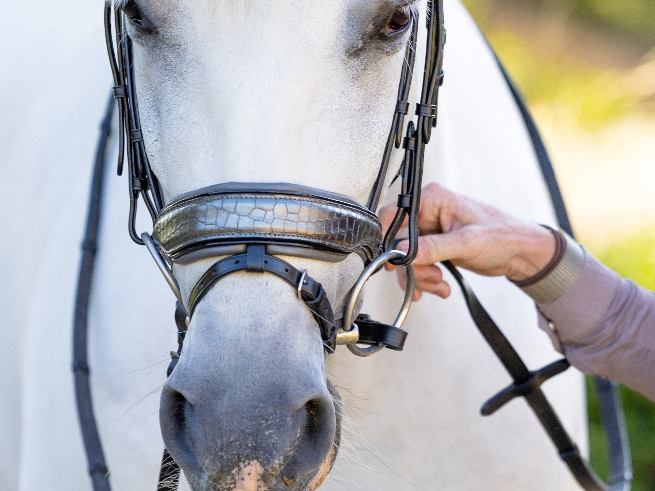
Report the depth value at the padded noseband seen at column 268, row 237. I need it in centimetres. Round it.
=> 123 cm.
